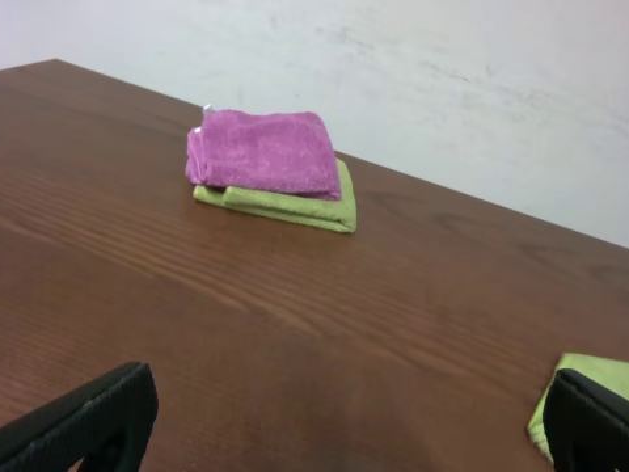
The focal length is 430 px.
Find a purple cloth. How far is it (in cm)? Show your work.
Position in the image: (267, 152)
Edge pixels: (188, 151), (335, 156)
Span in pixels = sqrt((335 - 188)^2 + (156 - 151)^2) = 147 px
Actual span: about 15.3 cm
Distance from the camera = focal length * actual span / span in pixels = 430 * 15.3 / 147 = 44.8 cm
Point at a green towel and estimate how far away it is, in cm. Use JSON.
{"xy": [323, 214], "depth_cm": 44.0}
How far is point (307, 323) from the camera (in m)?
0.34
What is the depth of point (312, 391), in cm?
28.6
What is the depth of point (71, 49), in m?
0.67
